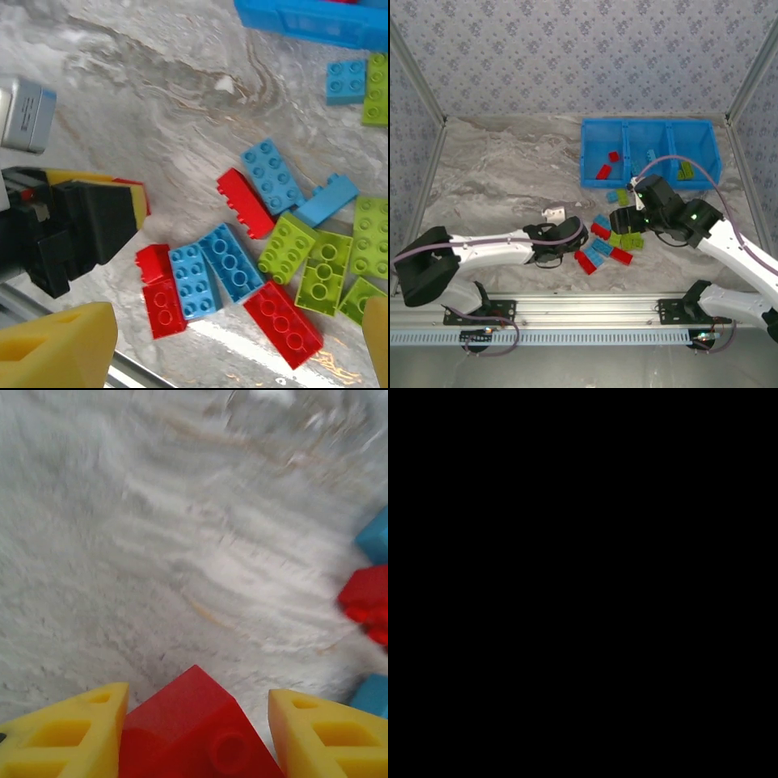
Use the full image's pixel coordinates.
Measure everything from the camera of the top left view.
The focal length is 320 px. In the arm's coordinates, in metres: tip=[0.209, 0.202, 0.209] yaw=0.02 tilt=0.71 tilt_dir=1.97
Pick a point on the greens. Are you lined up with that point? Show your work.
Greens: pixel (374, 238)
Where the gripper would land if lowered straight down: (303, 280)
Offset right in the image ~ 0.058 m
Offset up in the image ~ 0.032 m
Image right, in the arm's axes = (cos(yaw), sin(yaw)) = (cos(0.02), sin(0.02)) = (1.000, 0.020)
Image up, in the arm's axes = (-sin(yaw), cos(yaw)) = (-0.020, 1.000)
Move = offset right * image right + offset up * image up = 0.058 * (1.000, 0.020) + 0.032 * (-0.020, 1.000) = (0.057, 0.033) m
Goal = tip + move = (0.209, 0.202) + (0.057, 0.033) = (0.266, 0.235) m
Length of the move = sqrt(0.057**2 + 0.033**2) = 0.066 m
Lined up (within 0.02 m)? 0.066 >= 0.02, so no
